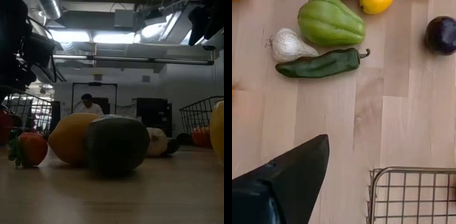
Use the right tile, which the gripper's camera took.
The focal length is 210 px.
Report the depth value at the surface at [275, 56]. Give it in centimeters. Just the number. 32.1
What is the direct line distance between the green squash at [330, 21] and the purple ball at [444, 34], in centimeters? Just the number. 18.6
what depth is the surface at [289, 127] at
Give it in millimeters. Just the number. 344
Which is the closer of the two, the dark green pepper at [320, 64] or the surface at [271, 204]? surface at [271, 204]
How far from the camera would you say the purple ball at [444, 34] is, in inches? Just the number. 12.7
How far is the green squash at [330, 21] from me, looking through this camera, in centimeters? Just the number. 31.1
